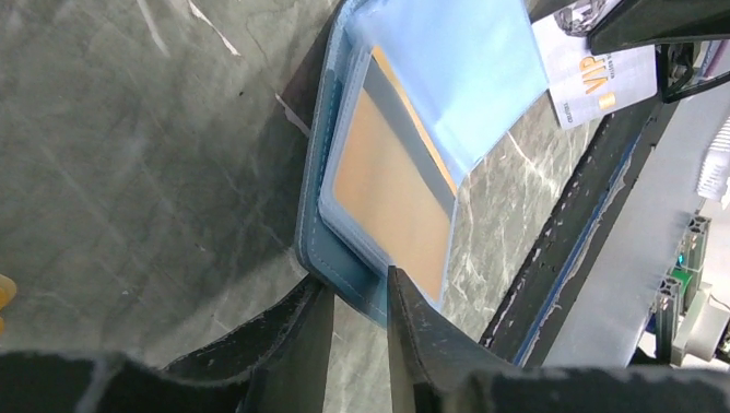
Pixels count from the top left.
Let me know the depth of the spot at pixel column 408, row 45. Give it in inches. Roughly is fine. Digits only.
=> 6
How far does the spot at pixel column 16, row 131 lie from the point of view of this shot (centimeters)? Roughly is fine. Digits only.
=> 10
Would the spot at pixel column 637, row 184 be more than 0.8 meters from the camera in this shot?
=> no
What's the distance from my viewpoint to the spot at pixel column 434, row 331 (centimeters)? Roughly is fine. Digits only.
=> 9
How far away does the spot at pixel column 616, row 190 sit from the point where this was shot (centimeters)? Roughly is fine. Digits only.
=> 39
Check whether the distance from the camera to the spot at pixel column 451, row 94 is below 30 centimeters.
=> yes
